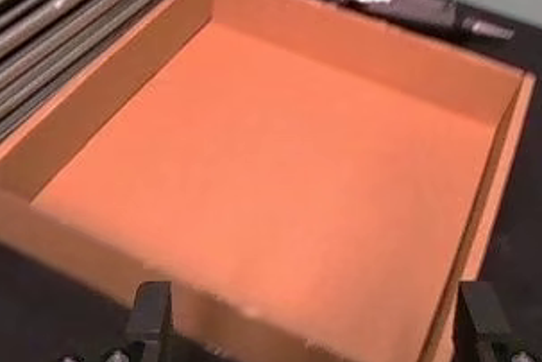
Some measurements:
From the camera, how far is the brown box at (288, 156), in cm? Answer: 36.6 cm.
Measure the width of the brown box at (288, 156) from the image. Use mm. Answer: 202 mm.
